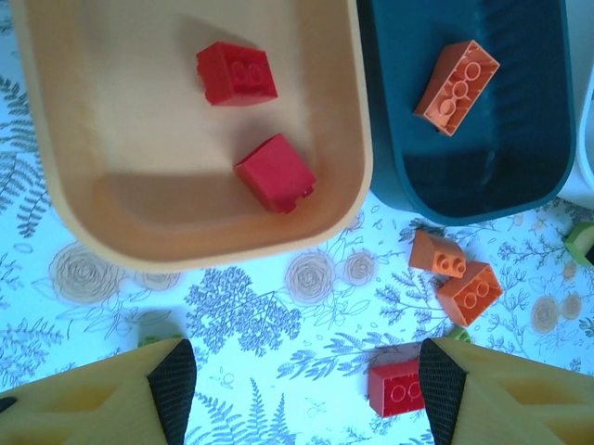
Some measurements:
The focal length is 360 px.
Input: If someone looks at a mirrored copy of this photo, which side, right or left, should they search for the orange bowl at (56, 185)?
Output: Right
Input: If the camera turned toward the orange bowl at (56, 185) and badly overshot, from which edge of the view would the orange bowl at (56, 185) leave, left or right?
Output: Right
